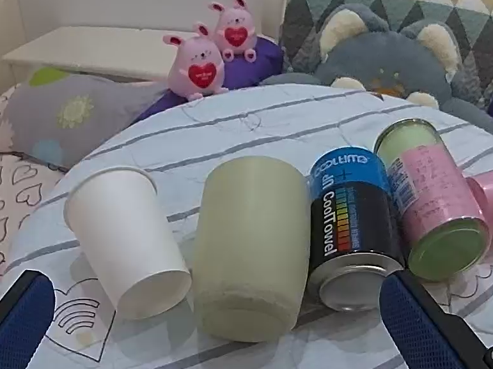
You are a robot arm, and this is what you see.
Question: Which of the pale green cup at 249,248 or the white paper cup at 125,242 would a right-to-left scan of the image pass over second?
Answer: The white paper cup

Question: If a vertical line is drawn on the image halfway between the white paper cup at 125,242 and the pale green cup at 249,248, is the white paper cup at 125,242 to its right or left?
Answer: Left

